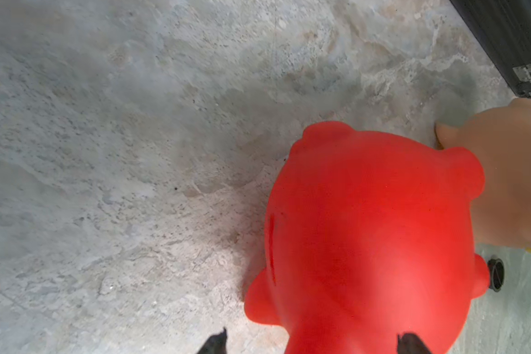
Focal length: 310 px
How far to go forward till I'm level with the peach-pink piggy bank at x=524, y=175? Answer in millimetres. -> About 144 millimetres, forward only.
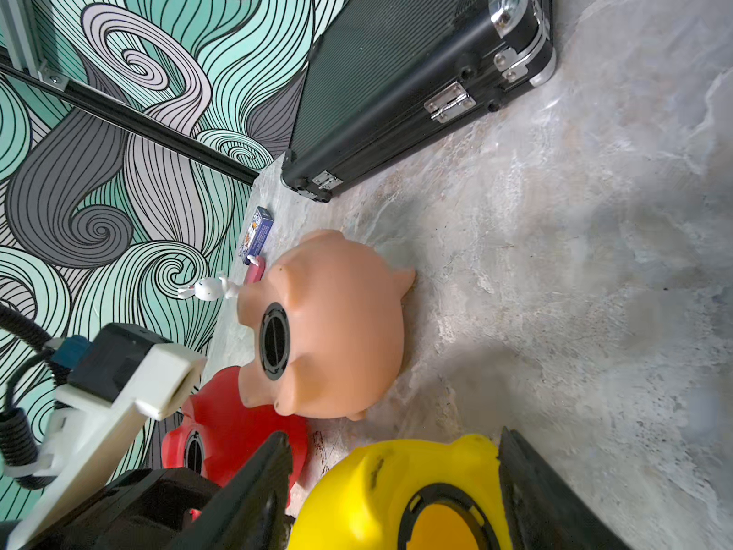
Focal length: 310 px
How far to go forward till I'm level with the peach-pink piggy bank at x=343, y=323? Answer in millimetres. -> About 82 millimetres, forward only.
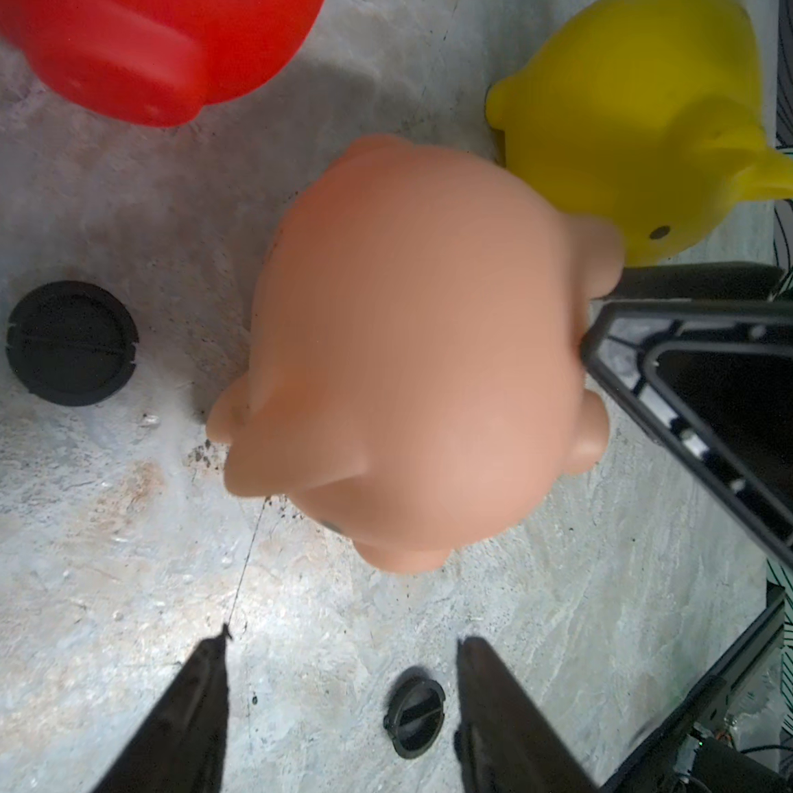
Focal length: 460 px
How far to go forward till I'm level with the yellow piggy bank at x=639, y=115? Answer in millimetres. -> About 157 millimetres, forward only.
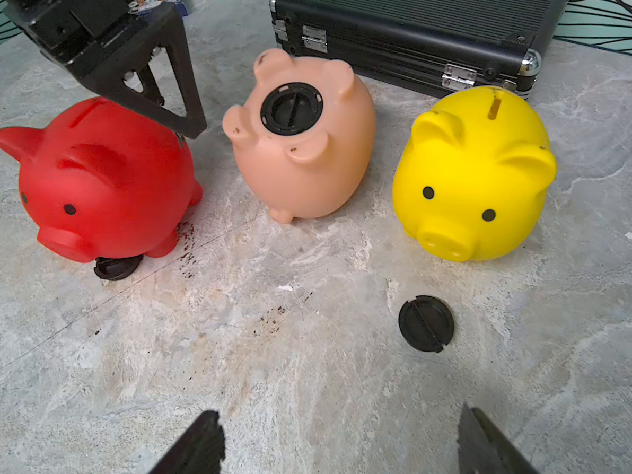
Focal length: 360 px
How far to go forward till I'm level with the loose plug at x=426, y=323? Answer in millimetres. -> About 134 millimetres, forward only.
